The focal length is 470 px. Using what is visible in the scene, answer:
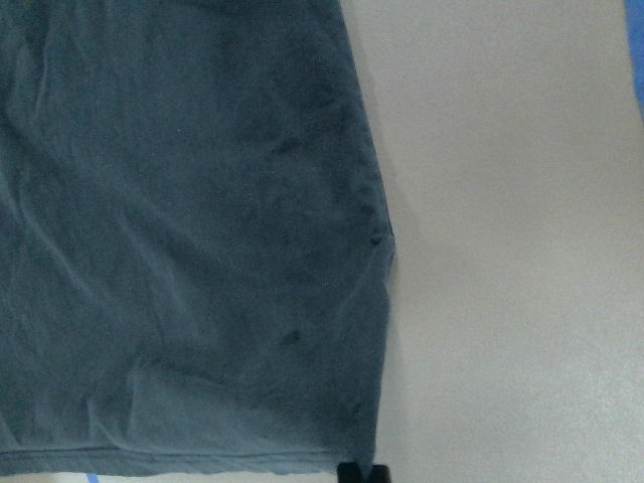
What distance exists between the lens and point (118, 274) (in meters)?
0.299

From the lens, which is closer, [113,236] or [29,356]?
[113,236]

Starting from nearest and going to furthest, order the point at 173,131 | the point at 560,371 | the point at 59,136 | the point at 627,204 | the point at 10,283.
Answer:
1. the point at 627,204
2. the point at 560,371
3. the point at 173,131
4. the point at 59,136
5. the point at 10,283

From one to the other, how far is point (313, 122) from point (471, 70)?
80 mm

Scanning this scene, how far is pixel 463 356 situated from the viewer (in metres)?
0.252

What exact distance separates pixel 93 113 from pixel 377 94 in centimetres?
17.3

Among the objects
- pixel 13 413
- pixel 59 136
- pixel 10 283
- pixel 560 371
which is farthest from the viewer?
pixel 13 413

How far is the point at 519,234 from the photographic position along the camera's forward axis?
22.9 cm

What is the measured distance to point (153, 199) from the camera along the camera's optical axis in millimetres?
278

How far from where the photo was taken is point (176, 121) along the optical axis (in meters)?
0.264

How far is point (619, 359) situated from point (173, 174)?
0.257 metres

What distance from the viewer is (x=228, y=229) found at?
0.877ft

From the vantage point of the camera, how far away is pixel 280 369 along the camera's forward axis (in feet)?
0.855

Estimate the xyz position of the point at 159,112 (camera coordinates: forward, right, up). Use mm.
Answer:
(267, -94, 73)

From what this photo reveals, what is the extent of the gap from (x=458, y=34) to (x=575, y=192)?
3.62 inches

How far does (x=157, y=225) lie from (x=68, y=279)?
0.282 feet

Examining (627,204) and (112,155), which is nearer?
(627,204)

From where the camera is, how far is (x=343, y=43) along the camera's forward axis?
9.08 inches

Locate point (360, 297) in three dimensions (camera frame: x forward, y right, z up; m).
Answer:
(0.245, 0.020, -0.030)

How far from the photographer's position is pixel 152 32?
25.9cm

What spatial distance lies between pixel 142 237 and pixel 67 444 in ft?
0.582

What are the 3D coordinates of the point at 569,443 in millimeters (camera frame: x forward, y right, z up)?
(247, 131, -108)

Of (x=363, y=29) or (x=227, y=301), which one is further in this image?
(x=227, y=301)
